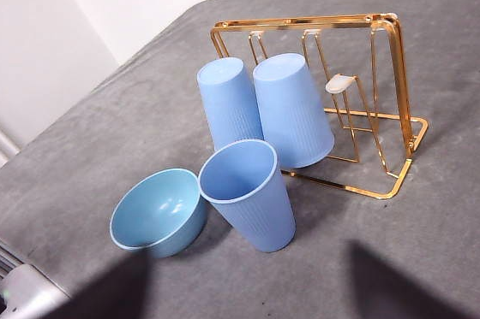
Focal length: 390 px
What would the cup @ x=240, y=180 measure tip to tip? A rough figure will do.
Roughly 119 mm.
How broad is the cup @ x=240, y=180? A rough figure will do.
Roughly 73 mm.
i need the depth for the bowl
A rough figure will do.
Roughly 509 mm.
